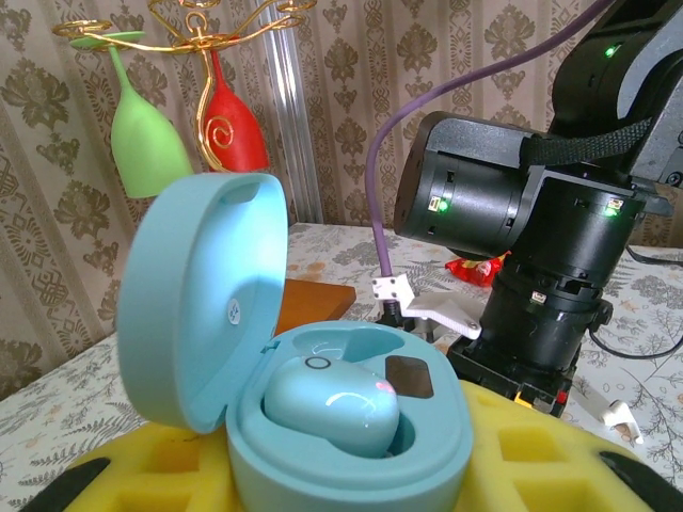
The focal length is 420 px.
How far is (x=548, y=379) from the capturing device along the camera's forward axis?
0.229 metres

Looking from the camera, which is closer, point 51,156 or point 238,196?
point 238,196

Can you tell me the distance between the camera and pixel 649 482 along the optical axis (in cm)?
5.4

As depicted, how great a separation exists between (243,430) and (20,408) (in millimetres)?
505

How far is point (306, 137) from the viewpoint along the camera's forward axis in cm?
82.8

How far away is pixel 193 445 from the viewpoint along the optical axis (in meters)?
0.065

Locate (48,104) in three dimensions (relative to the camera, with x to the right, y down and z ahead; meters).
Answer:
(-0.339, -0.174, 0.469)

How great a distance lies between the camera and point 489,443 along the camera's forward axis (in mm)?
63

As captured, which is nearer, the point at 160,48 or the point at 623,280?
the point at 160,48

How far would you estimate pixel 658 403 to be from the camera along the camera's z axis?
32.5 cm

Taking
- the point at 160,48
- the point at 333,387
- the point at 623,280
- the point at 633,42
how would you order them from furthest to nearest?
the point at 623,280, the point at 160,48, the point at 633,42, the point at 333,387

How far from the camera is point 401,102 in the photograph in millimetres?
713

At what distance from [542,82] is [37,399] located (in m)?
0.748

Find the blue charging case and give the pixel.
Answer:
[351,448]

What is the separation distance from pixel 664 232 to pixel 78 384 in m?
0.788

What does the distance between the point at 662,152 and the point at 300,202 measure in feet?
2.423

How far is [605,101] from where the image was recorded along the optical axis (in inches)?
7.45

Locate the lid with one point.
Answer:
(191, 299)

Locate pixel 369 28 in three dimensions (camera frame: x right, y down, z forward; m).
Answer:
(0.041, -0.381, 0.689)
